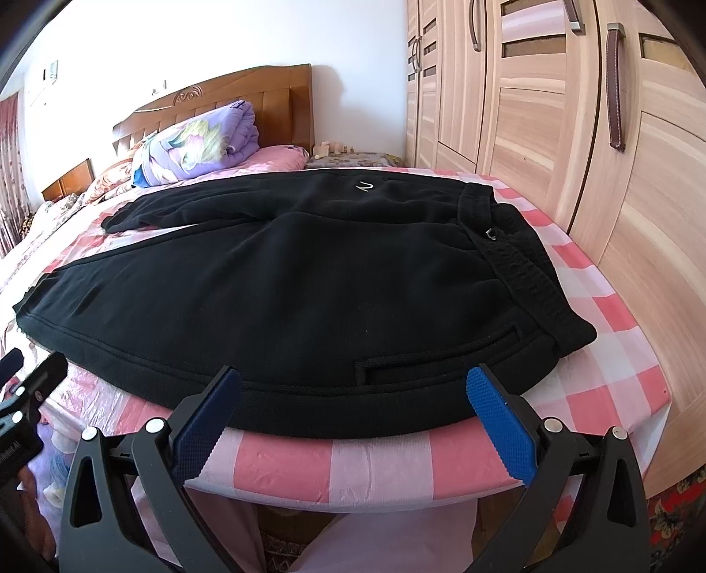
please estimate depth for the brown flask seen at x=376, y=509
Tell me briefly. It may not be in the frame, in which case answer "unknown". unknown
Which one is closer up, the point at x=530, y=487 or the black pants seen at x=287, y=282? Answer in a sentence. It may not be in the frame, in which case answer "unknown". In the depth comparison of the point at x=530, y=487 and the black pants seen at x=287, y=282, the closer one is the point at x=530, y=487.
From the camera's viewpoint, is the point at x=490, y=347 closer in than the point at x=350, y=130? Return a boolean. true
